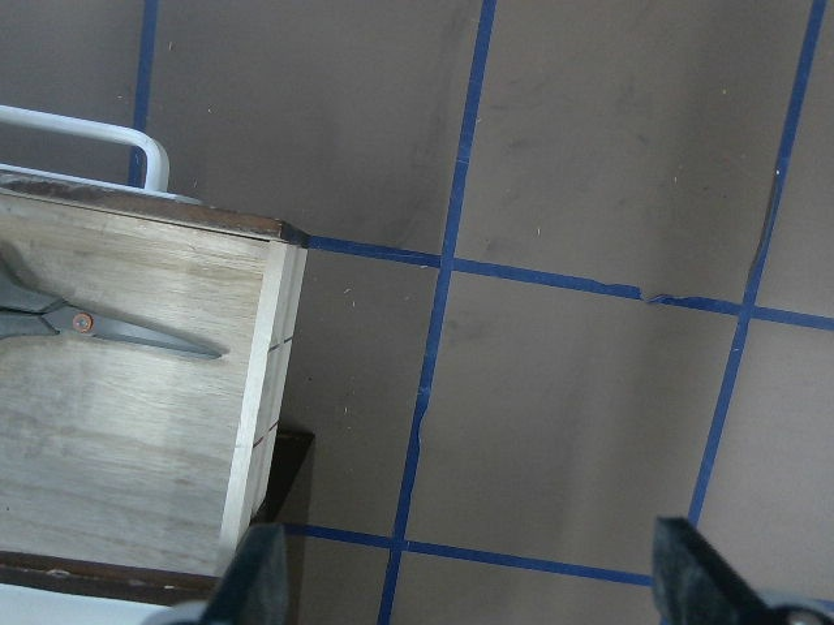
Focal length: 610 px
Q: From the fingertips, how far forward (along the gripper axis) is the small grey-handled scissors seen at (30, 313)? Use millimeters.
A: About 193 millimeters.
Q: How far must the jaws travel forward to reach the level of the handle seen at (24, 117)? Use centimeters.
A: About 16.7 centimeters.
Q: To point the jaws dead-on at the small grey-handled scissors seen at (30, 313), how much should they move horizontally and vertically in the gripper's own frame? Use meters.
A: The gripper should go 0.240 meters left and 0.039 meters up.
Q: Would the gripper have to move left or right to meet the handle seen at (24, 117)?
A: Hmm, left.
